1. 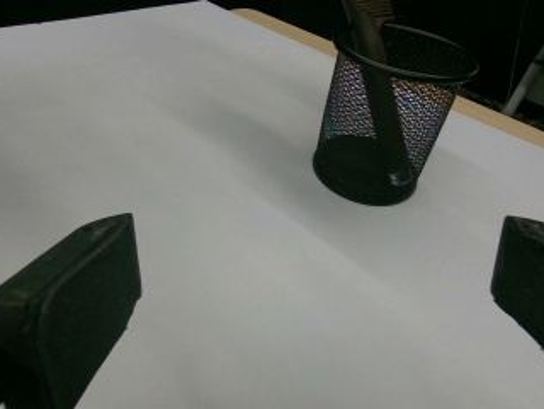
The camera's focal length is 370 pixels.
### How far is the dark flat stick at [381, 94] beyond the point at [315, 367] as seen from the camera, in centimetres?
3.5

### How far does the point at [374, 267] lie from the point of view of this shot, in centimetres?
22.4

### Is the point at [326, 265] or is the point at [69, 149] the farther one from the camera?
point at [69, 149]

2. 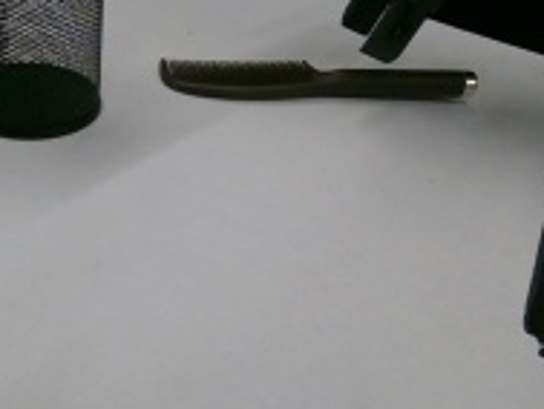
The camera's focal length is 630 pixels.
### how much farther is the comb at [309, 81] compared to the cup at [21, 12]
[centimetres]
14.0

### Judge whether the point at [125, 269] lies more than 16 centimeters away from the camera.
Yes.

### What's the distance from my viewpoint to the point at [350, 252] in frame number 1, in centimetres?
23.1

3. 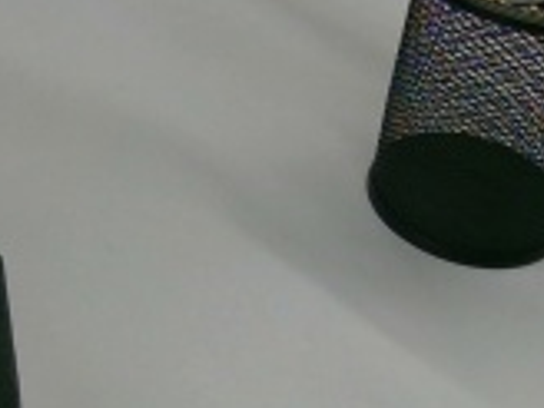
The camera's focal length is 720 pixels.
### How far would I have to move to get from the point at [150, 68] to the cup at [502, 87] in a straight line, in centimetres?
19.0

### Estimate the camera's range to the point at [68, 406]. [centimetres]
20.6

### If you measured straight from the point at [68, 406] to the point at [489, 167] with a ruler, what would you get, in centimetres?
15.4

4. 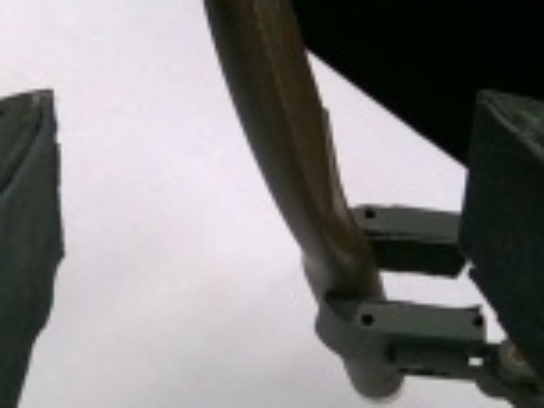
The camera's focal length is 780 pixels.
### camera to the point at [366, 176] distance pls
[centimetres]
49.6

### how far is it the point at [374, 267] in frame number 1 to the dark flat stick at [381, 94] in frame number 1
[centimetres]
10.2

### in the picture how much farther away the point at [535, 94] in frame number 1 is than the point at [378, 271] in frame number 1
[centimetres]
118.0

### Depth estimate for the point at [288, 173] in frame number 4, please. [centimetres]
14.7

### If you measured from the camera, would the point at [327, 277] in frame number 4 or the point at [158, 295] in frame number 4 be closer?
point at [327, 277] in frame number 4

